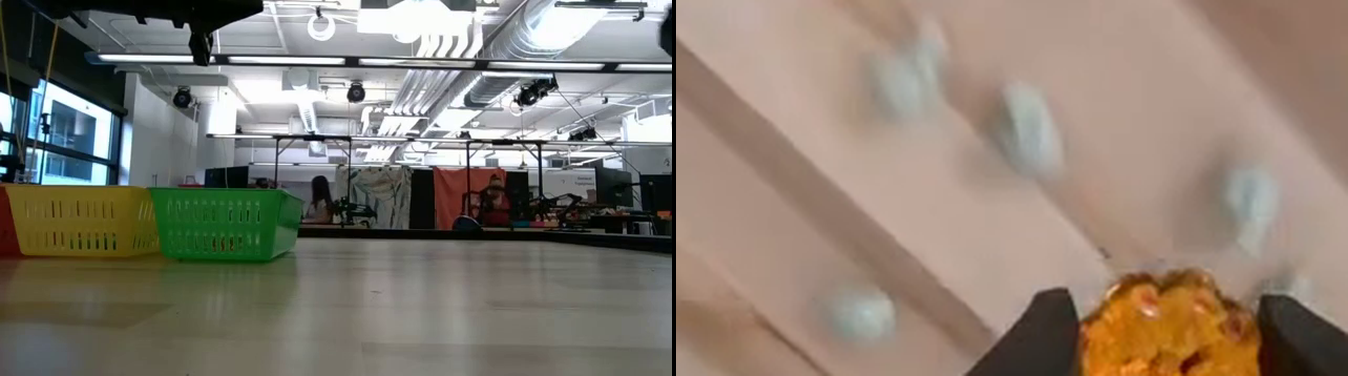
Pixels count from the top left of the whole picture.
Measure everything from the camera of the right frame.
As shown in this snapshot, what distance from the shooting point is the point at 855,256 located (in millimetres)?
206

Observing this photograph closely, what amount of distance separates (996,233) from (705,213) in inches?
2.76

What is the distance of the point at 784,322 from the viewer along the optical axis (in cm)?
21.9

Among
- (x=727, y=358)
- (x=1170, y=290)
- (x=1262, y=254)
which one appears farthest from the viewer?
(x=727, y=358)

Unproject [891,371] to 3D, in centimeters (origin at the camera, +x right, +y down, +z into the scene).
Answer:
(-3.0, 4.7, 21.9)

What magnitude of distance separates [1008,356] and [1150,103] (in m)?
0.098

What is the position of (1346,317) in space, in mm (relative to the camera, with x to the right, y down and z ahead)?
(76, 29, 185)

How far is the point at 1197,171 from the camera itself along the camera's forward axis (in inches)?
6.98

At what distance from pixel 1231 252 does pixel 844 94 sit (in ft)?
0.299

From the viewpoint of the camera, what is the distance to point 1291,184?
0.571 feet

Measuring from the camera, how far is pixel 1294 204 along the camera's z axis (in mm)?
176

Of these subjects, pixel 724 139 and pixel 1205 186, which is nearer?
pixel 1205 186

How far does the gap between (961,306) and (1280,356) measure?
0.412 ft

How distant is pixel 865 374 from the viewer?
22.1 centimetres

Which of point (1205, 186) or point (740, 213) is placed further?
point (740, 213)

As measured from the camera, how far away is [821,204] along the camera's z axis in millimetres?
201

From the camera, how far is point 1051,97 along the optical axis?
0.177 m

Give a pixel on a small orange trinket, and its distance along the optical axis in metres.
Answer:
(1166, 366), 0.099 metres
